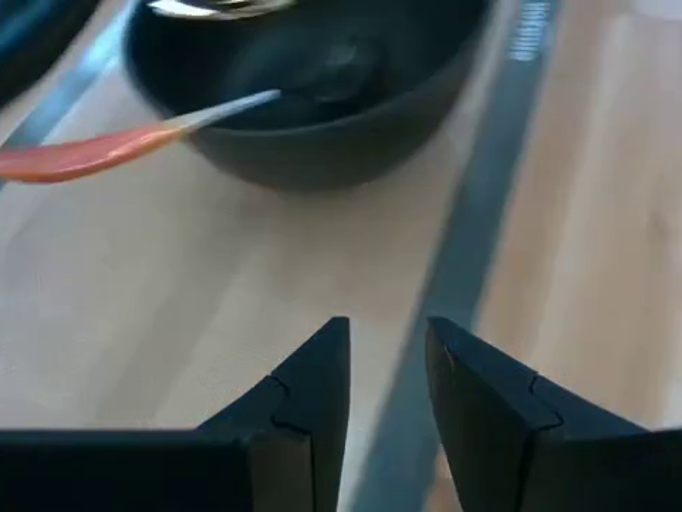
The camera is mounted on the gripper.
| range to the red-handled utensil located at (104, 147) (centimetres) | 12.8 |
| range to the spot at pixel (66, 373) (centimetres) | 20.1 |
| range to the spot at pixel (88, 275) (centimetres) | 22.5 |
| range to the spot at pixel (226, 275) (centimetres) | 21.2 |
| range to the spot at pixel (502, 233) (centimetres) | 19.9 |
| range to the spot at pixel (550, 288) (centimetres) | 18.4 |
